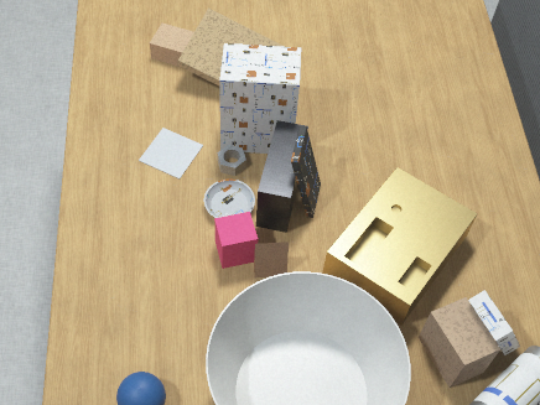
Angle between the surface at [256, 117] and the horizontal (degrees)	90
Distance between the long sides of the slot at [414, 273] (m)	0.023
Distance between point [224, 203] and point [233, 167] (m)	0.056
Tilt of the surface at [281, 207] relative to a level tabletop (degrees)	90
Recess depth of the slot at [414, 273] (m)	0.018
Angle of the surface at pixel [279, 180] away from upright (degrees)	90
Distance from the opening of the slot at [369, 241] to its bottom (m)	0.023
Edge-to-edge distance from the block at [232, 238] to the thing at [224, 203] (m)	0.018
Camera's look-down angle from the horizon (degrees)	56
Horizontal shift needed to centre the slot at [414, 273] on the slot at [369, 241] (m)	0.072
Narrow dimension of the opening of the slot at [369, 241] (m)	0.028
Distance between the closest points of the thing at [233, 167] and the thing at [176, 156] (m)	0.033
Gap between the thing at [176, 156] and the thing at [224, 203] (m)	0.052
